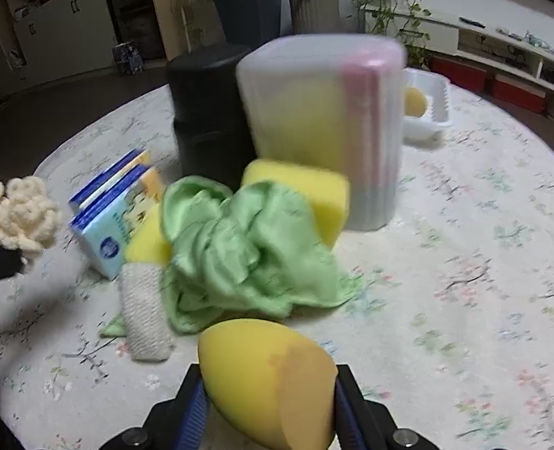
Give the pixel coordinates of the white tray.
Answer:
[430,118]

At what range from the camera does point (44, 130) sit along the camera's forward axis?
1.893 m

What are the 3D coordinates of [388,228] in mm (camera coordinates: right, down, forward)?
(83, 1, 245)

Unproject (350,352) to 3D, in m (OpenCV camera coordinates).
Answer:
(0.041, 0.070, 0.176)

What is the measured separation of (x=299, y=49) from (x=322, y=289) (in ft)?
0.498

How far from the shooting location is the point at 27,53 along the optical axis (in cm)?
270.5

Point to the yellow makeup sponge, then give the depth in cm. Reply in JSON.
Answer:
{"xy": [267, 391], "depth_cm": 8.6}

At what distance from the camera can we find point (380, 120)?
190 millimetres

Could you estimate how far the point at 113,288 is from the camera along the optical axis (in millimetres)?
223

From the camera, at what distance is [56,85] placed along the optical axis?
113.73 inches

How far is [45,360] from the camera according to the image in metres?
0.180

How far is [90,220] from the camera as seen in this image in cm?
20.1

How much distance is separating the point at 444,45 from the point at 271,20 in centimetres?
102.1

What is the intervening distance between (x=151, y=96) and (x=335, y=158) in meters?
0.420

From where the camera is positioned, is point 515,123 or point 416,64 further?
point 416,64

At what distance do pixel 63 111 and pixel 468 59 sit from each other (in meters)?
2.666

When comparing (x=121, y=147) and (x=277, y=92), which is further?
(x=121, y=147)

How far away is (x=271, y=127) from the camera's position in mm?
219

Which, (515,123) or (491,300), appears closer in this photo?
(491,300)
